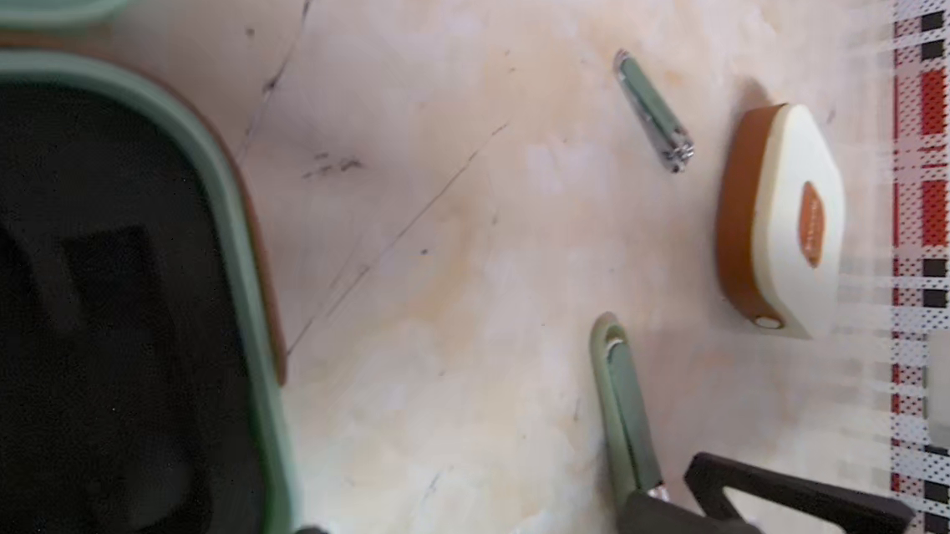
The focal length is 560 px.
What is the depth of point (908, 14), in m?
0.647
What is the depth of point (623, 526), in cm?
20.2
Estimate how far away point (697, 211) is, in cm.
27.1
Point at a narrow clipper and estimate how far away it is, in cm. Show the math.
Position in the image: (668, 135)
Opposite edges: (622, 49), (685, 167)
Apparent size = √((685 - 622)² + (167 - 49)²) = 134 px
Real size ≈ 5.9 cm
Depth = focal length · real size / apparent size = 560 · 5.9 / 134 = 24.7 cm
